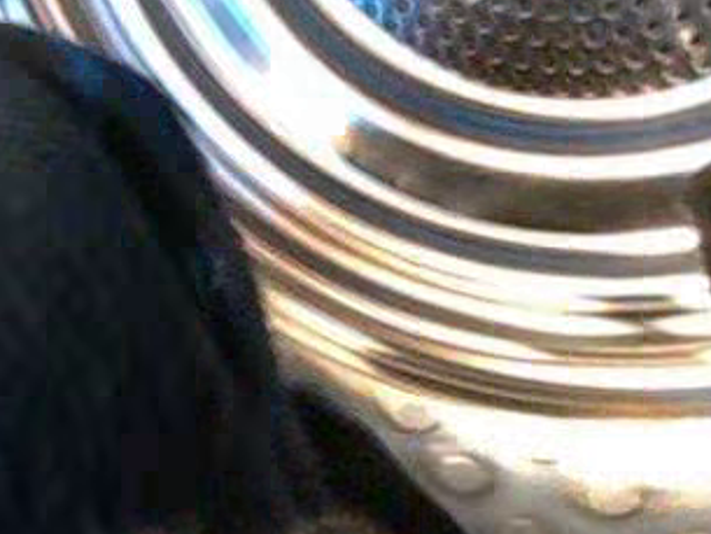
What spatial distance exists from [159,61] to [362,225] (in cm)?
13.5

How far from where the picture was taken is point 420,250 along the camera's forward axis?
457 millimetres

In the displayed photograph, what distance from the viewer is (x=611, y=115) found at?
0.445 m

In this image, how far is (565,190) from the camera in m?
0.450

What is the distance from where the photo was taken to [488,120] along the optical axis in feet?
1.521

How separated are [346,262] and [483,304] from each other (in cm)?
7.1

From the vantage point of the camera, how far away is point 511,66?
0.458 m

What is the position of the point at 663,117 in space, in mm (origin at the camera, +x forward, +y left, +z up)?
(437, -137, 68)

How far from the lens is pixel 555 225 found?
0.452 metres

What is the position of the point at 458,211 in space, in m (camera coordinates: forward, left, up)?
(0.464, -0.048, 0.028)

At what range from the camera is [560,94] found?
45.4cm

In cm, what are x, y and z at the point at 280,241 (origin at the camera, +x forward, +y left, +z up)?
(47.6, 4.0, 1.3)

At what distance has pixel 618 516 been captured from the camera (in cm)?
33.6

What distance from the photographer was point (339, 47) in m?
0.476
